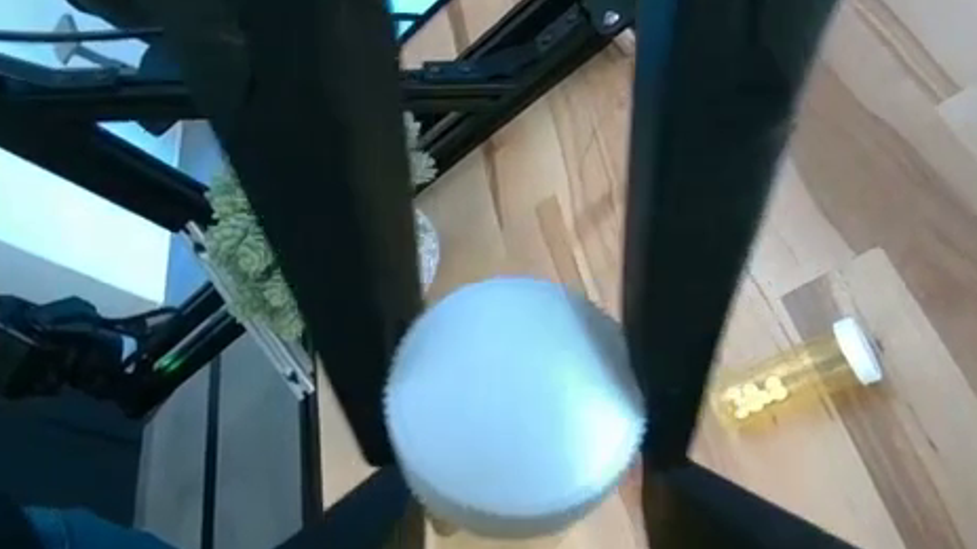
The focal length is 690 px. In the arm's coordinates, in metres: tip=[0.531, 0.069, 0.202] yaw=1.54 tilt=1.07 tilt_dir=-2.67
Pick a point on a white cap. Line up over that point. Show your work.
White cap: pixel (515, 408)
Where the gripper would land: (546, 475)
Offset right in the picture ≈ 0.017 m (measured in the arm's xy plane; from this camera angle, the point appears left of the landing spot)
Offset up in the picture ≈ -0.004 m
Picture right, in the arm's axes = (cos(yaw), sin(yaw)) = (cos(1.54), sin(1.54)) = (0.031, 1.000)
Picture up, in the arm's axes = (-sin(yaw), cos(yaw)) = (-1.000, 0.031)
Move = offset right × picture right + offset up × picture up = 0.017 × (0.031, 1.000) + (-0.004) × (-1.000, 0.031) = (0.005, 0.017) m
Goal = tip + move = (0.531, 0.069) + (0.005, 0.017) = (0.536, 0.086) m
Distance to move = √(0.005² + 0.017²) = 0.018 m
Lined up to begin with (within 0.02 m)? 0.018 < 0.02, so yes
